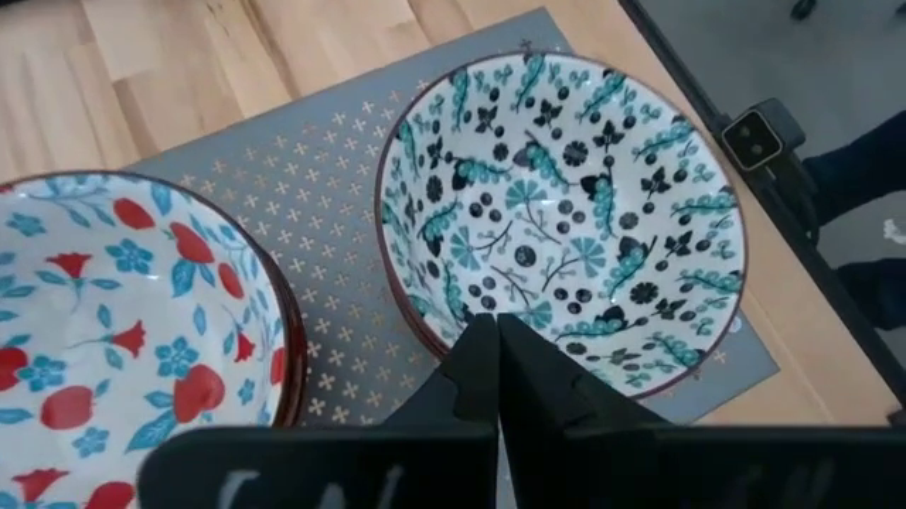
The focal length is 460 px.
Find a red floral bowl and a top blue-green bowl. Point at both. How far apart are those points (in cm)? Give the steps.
Red floral bowl: pixel (115, 325), depth ≈ 16.7 cm
Top blue-green bowl: pixel (566, 200), depth ≈ 19.1 cm
Offset across the image ≈ 17.9 cm
Depth offset = 19.1 - 16.7 = 2.4 cm
Straight-line distance = sqrt(offset across the image^2 + depth offset^2) = sqrt(17.9^2 + 2.4^2) = 18.1 cm
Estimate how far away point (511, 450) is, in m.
0.088
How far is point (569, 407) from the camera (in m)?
0.064
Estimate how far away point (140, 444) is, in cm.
15.7
